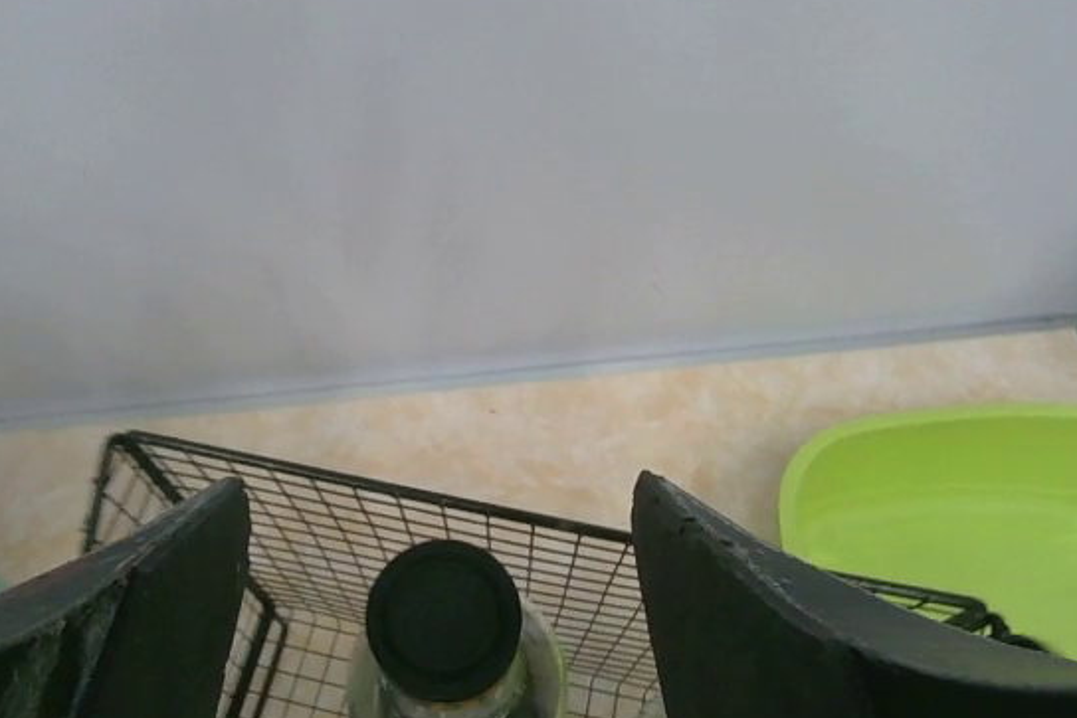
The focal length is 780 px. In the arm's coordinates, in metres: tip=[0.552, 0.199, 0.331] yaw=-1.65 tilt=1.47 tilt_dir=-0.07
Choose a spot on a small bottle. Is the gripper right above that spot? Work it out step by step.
Small bottle: pixel (456, 673)
Going straight down, the gripper lands at: (448, 529)
Gap right in the image ≈ 0.002 m
Gap up in the image ≈ -0.029 m
Image right, in the arm's axes = (cos(yaw), sin(yaw)) = (cos(-1.65), sin(-1.65)) = (-0.079, -0.997)
Image up, in the arm's axes = (-sin(yaw), cos(yaw)) = (0.997, -0.079)
Move = gap right × image right + gap up × image up = 0.002 × (-0.079, -0.997) + (-0.029) × (0.997, -0.079) = (-0.029, 0.000) m
Target = tip + move = (0.552, 0.199) + (-0.029, 0.000) = (0.523, 0.199) m
Distance to move = √((-0.029)² + 0.000²) = 0.029 m
Lined up (within 0.02 m)? 0.029 ≥ 0.02, so no
